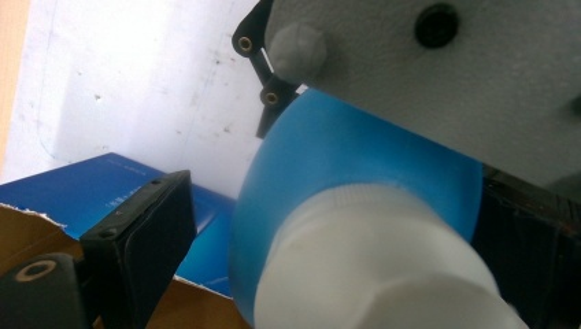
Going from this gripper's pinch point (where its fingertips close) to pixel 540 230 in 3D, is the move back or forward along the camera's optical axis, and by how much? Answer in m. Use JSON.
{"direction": "back", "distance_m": 0.036}

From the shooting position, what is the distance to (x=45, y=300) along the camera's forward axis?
0.201 feet

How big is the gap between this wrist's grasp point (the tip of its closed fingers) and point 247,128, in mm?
249

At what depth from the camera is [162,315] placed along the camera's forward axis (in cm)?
28.9

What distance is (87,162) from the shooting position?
315 millimetres

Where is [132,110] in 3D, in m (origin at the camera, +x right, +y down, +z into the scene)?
(-0.187, -0.064, 0.349)

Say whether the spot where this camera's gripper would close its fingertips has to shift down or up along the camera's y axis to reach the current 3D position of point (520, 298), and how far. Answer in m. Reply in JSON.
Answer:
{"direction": "down", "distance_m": 0.030}

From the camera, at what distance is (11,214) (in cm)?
25.3

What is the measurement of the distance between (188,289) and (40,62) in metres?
0.310

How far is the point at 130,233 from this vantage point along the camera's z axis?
79 millimetres

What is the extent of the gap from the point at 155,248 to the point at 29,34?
387mm

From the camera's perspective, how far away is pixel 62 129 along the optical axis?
0.358m

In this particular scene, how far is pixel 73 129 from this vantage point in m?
0.357

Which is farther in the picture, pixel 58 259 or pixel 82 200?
pixel 82 200

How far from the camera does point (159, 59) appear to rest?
33.3 cm

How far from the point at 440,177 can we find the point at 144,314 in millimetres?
94

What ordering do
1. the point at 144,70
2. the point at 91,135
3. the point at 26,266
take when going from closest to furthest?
the point at 26,266 < the point at 144,70 < the point at 91,135

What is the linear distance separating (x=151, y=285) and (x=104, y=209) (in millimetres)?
200

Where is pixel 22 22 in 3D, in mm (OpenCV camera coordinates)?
(-298, -158, 329)

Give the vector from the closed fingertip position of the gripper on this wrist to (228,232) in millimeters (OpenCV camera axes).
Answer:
(-72, 60, 183)

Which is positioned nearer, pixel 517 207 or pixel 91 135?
pixel 517 207

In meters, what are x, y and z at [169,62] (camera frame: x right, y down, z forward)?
(-0.137, -0.116, 0.334)

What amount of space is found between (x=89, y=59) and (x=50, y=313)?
0.363 meters

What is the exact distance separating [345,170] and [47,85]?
409mm

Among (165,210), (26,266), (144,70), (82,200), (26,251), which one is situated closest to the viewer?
(26,266)

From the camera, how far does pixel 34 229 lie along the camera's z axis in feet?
0.939

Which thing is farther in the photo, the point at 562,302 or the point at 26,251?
the point at 26,251
